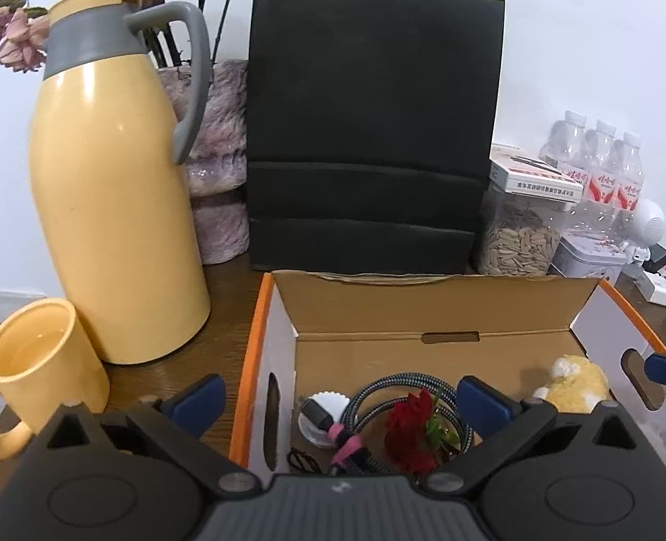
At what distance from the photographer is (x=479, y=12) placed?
0.25 metres

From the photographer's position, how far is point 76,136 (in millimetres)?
181

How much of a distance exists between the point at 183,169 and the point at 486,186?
29.4cm

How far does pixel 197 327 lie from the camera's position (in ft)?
1.01

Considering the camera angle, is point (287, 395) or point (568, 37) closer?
point (287, 395)

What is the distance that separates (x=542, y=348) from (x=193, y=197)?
0.40 meters

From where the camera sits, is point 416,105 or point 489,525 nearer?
point 489,525

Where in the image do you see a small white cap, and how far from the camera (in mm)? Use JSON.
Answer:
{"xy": [322, 404], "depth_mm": 227}

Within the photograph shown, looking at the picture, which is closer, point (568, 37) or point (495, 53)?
point (495, 53)

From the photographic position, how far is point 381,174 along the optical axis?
35.5 cm

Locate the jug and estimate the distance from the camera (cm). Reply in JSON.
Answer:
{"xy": [113, 178], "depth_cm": 20.5}

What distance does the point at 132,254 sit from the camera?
23.5cm

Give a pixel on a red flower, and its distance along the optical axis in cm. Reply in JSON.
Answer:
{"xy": [411, 427], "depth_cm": 18.3}

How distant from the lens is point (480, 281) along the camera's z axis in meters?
0.28

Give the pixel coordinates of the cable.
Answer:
[383,387]

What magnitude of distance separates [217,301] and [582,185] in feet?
1.62

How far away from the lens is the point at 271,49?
0.975 ft

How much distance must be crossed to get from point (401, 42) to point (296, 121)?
13.3 centimetres

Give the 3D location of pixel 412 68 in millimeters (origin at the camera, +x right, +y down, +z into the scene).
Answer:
(75, -197, 298)

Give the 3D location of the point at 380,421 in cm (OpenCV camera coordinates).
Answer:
(3.3, 10.6, 23.3)

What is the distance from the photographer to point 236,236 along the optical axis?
1.375ft

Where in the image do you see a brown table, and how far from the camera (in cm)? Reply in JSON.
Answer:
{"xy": [227, 303], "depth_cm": 35.4}

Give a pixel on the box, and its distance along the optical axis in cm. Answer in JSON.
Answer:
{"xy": [436, 305], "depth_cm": 29.6}
